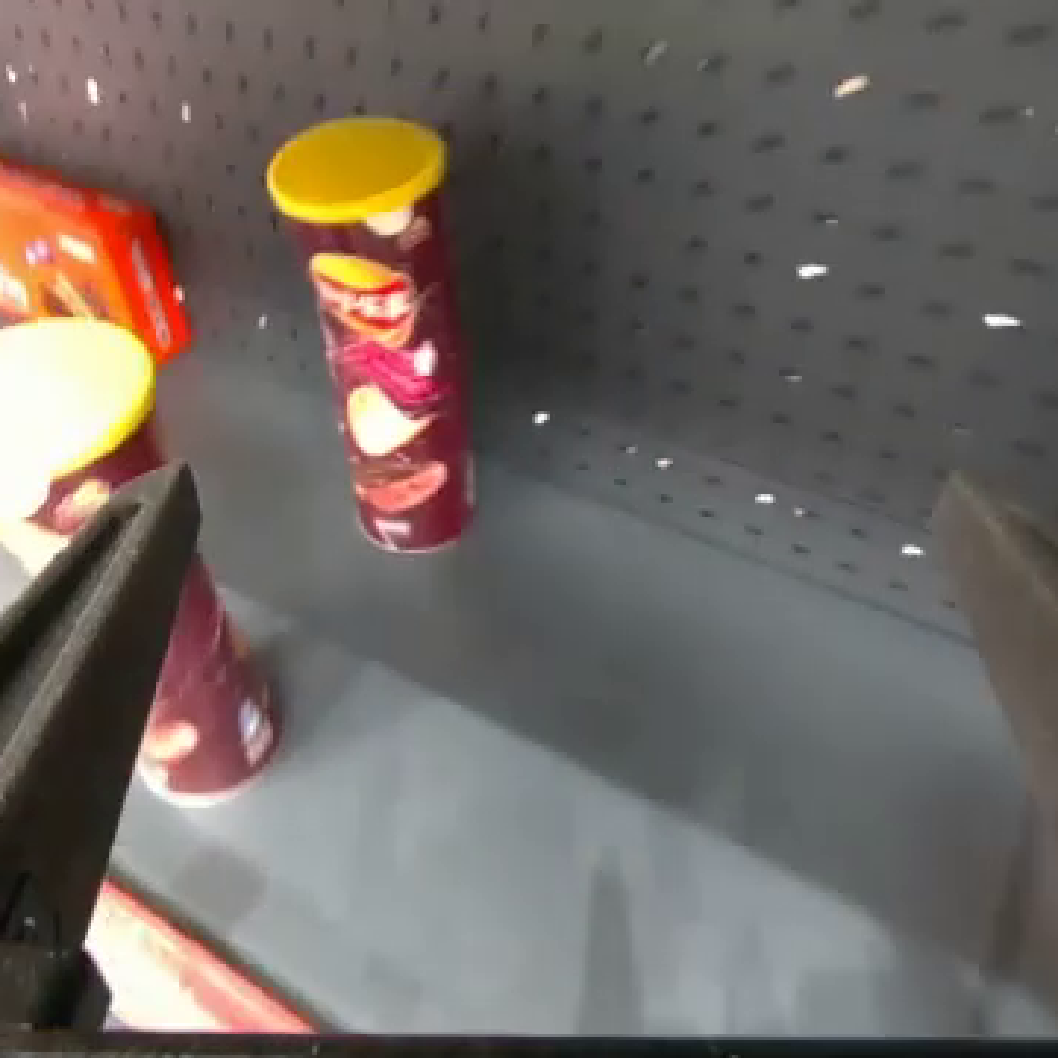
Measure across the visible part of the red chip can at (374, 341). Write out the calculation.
Actual size ≈ 22.2 cm
Endpoints: (351, 118), (396, 550)
Size in the image = √((396 − 351)² + (550 − 118)²) = 434 px
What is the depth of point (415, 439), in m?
0.469
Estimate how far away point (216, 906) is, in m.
0.402
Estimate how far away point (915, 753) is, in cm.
43.8
